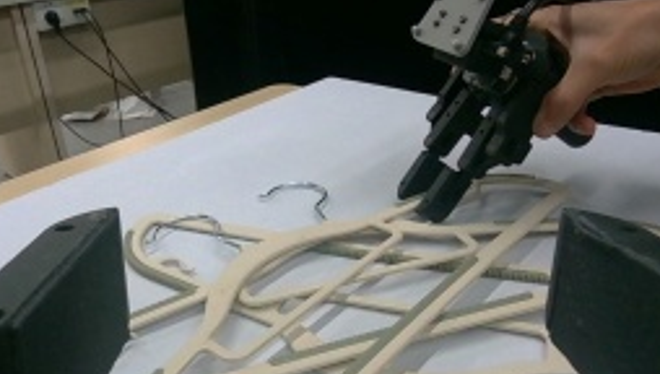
- Distance of the spot at pixel (55, 120) from the lens?
- 1591 millimetres
- How far off is the spot at pixel (505, 320) from whoever took this picture?
- 309 millimetres
- Depth estimate for the spot at pixel (513, 359), please.
- 287 millimetres
- the camera and the spot at pixel (58, 279) less than 93 millimetres apart? Yes or no?
- yes
- I need to know if the spot at pixel (110, 159) is closer than 1300 millimetres to the camera. Yes or no?
- yes
- Find the distance between the spot at pixel (42, 323) and the camera.
- 67 millimetres
